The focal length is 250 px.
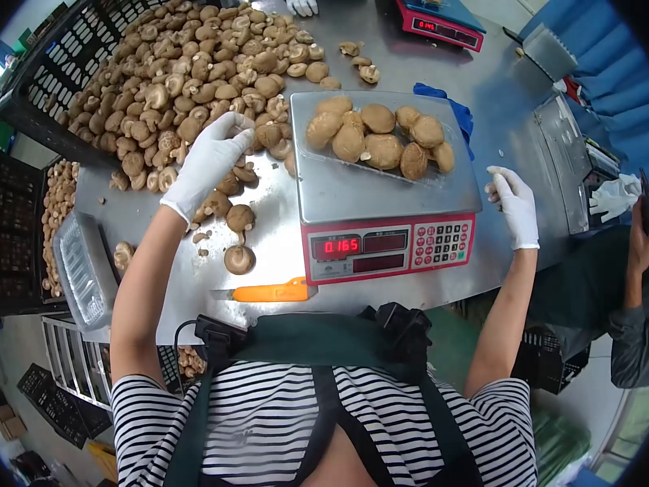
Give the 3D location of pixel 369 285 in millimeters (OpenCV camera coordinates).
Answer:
(81, 74, 433)

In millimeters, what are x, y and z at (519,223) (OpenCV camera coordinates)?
(265, -27, 261)

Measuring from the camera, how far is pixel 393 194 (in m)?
0.335

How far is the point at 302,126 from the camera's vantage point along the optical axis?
335mm

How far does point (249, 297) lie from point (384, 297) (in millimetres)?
235

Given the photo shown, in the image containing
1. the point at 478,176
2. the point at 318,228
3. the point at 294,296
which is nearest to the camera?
the point at 318,228

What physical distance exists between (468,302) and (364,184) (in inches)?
38.07

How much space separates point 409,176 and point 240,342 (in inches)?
12.09

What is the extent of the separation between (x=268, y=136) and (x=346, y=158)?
16.7 centimetres

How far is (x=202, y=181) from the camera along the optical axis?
0.235 metres

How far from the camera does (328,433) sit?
0.152m

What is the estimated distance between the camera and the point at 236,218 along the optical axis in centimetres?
39.6

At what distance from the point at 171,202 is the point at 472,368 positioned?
0.478 meters

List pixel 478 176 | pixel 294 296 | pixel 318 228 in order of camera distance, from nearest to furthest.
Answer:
pixel 318 228 < pixel 294 296 < pixel 478 176

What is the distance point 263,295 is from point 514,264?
0.394 m

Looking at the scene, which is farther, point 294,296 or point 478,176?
point 478,176

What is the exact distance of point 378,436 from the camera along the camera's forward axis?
0.138 m

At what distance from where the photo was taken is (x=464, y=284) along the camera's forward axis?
1.452ft

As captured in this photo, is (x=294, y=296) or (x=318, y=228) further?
(x=294, y=296)

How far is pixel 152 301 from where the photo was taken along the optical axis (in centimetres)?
23.7

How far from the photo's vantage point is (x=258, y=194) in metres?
0.434

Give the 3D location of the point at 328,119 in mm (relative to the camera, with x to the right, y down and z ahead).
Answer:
(6, -158, 289)
